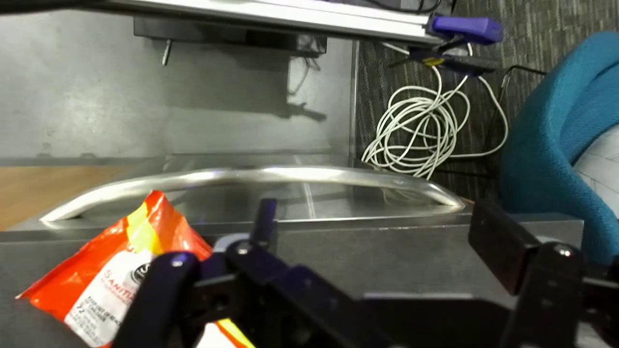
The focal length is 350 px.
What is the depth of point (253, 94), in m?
1.309
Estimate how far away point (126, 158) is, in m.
1.247
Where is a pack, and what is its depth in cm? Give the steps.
Location: (115, 281)
Opposite edges: (62, 322), (183, 217)
Apparent span = sqrt((183 - 62)**2 + (322 - 217)**2) = 160 px
True span ~ 14.3 cm
Depth = focal length * true span / apparent span = 350 * 14.3 / 160 = 31.3 cm
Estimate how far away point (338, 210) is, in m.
0.464
